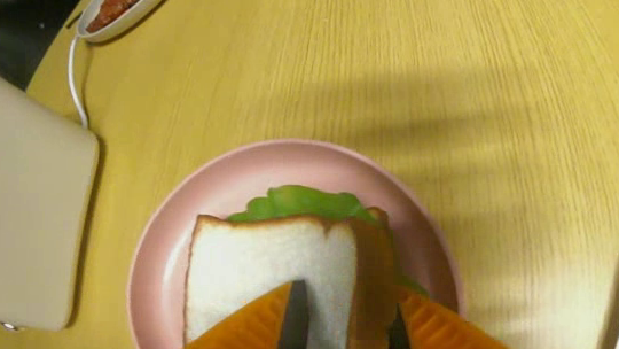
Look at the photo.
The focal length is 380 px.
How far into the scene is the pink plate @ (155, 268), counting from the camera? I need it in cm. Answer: roughly 22.6 centimetres
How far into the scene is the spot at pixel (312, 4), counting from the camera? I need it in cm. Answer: roughly 31.3 centimetres
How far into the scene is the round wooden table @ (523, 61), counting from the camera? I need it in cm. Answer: roughly 21.2 centimetres
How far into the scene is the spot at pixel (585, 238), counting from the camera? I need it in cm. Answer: roughly 16.0 centimetres
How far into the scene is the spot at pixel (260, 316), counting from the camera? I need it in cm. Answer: roughly 12.6 centimetres
